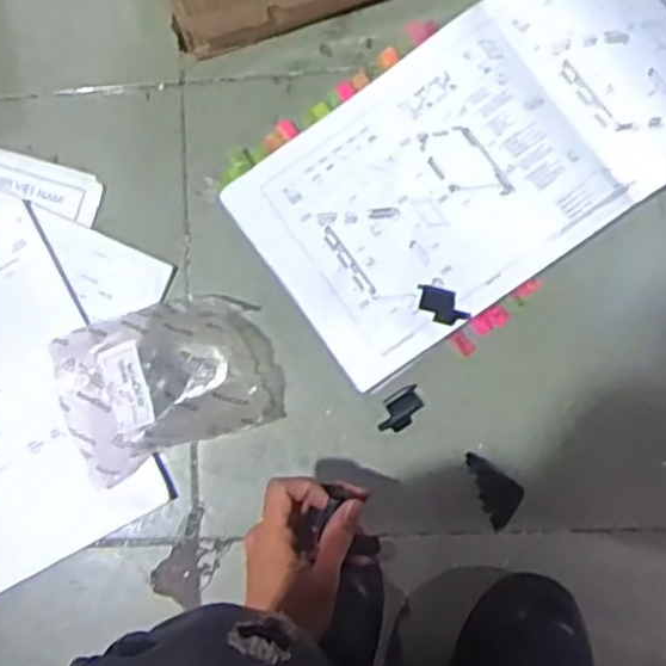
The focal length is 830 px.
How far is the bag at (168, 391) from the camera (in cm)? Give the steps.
Edge pixels: (64, 418), (270, 340)
Actual size ≈ 18.1 cm
Apparent size = √((270 - 64)² + (418 - 340)²) = 220 px
Distance from the camera = focal length · actual size / apparent size = 830 · 18.1 / 220 = 68.3 cm
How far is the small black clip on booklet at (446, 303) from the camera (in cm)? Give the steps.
Edge pixels: (419, 301), (471, 316)
Actual size ≈ 4.5 cm
Apparent size = √((471 - 419)² + (316 - 301)²) = 54 px
Distance from the camera = focal length · actual size / apparent size = 830 · 4.5 / 54 = 69.2 cm
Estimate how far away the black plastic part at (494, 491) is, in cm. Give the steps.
Edge pixels: (466, 453), (505, 526)
Actual size ≈ 6.9 cm
Apparent size = √((505 - 466)² + (526 - 453)²) = 83 px
Distance from the camera = focal length · actual size / apparent size = 830 · 6.9 / 83 = 69.0 cm
